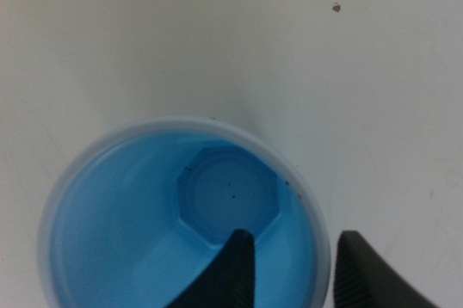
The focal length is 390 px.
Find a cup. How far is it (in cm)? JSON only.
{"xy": [173, 224], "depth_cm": 15.9}
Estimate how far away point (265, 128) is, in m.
0.159
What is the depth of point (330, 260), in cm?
15.2
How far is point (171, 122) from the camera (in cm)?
15.7
